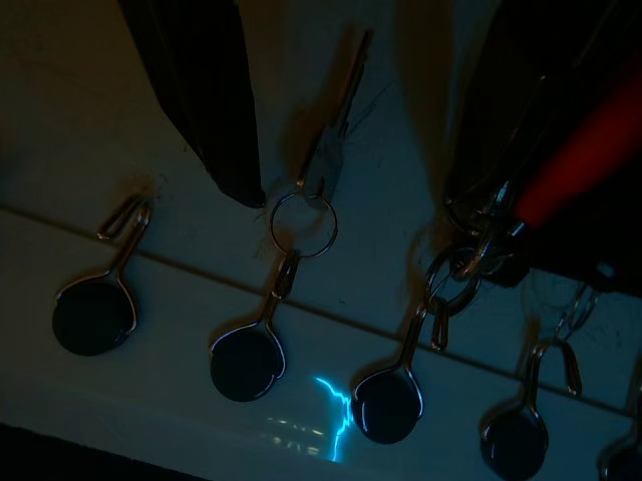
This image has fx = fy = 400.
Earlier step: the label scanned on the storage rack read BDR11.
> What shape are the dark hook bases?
Round, like discs
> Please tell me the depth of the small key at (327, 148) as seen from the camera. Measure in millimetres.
Around 102 mm.
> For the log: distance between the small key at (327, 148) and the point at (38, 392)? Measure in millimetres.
Close to 99 mm.
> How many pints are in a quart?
Two pints
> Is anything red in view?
Yes, at the right.
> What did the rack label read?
BDR11
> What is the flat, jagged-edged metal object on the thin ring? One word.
Key
